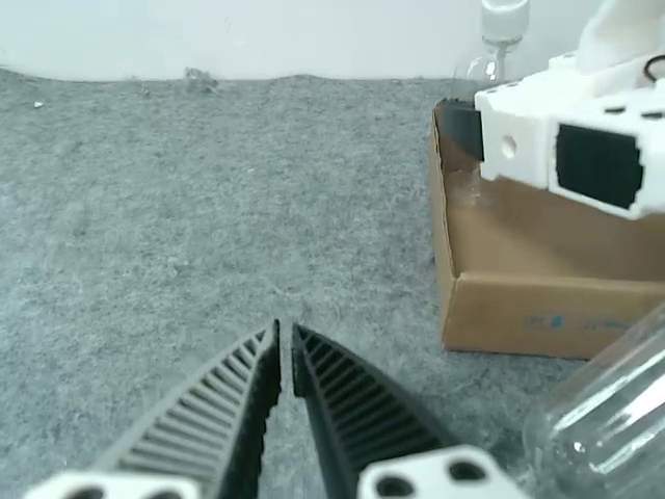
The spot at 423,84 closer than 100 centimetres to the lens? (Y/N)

Y

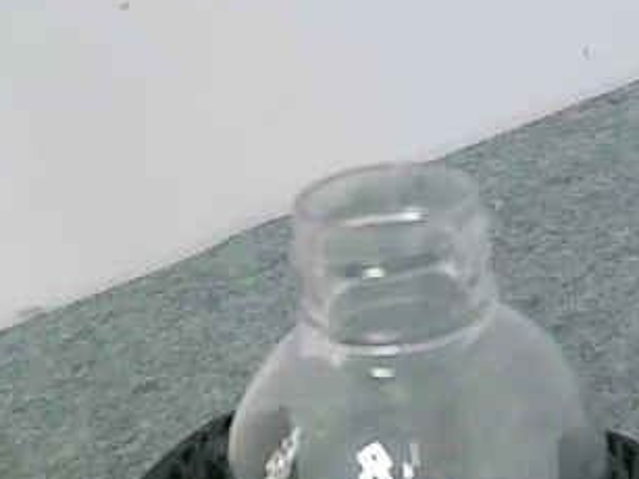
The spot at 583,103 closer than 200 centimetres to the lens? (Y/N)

Y

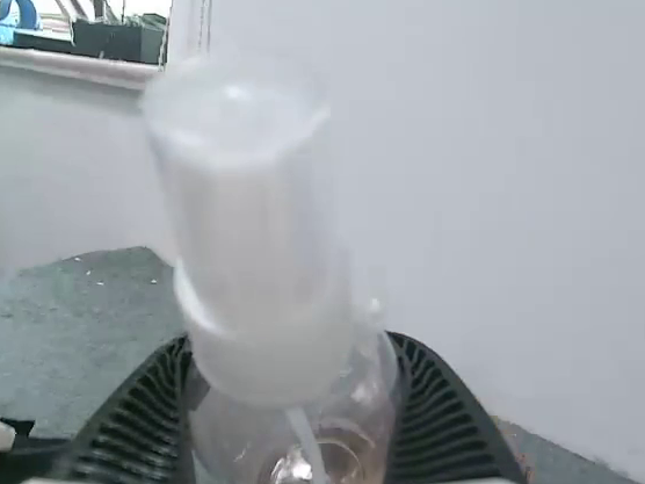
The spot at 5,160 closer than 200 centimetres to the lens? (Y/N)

Y

